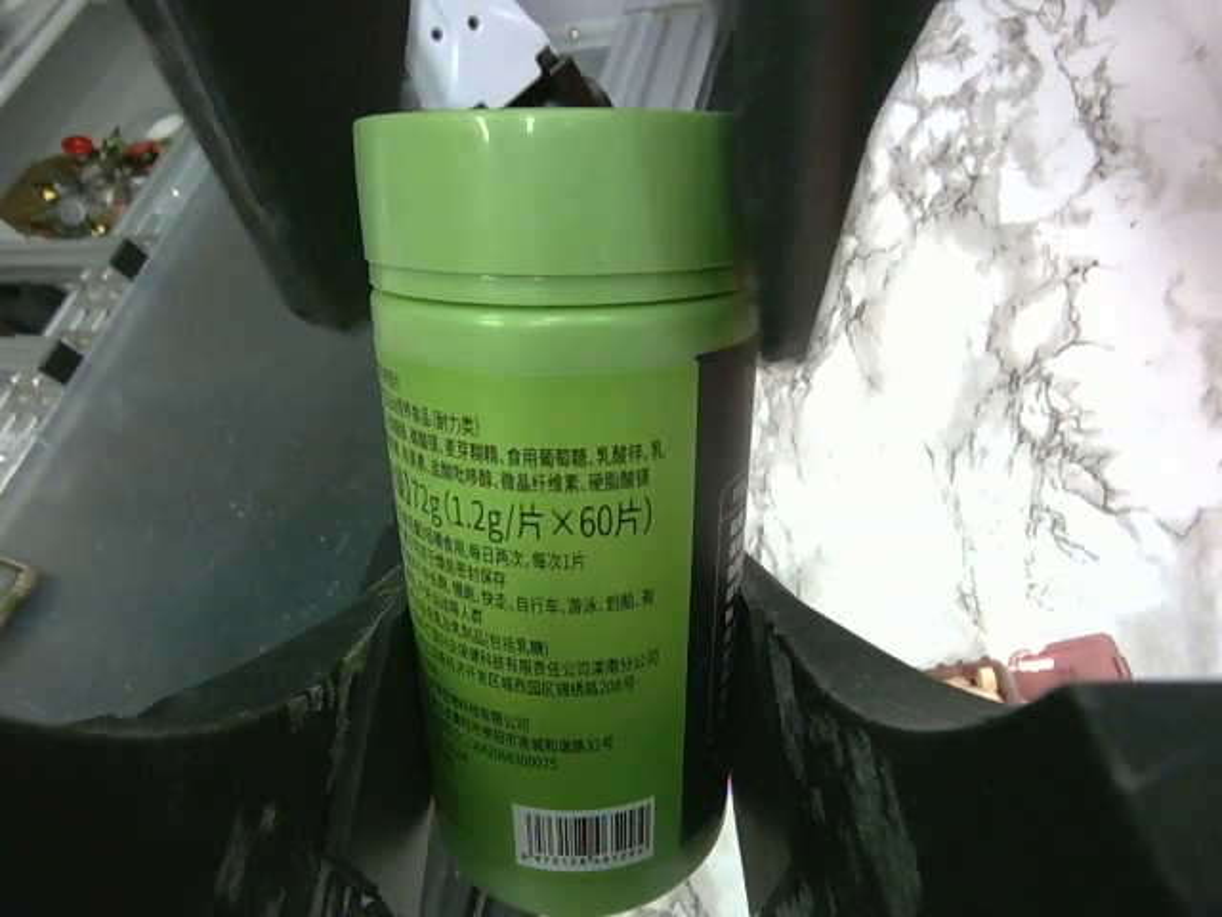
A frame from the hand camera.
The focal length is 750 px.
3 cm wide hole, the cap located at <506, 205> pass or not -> yes
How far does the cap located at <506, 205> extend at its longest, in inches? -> I make the cap located at <506, 205> about 1.6 in.
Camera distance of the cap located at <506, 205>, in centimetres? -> I'd estimate 7.2 cm.
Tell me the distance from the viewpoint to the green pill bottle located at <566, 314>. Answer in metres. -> 0.075 m.
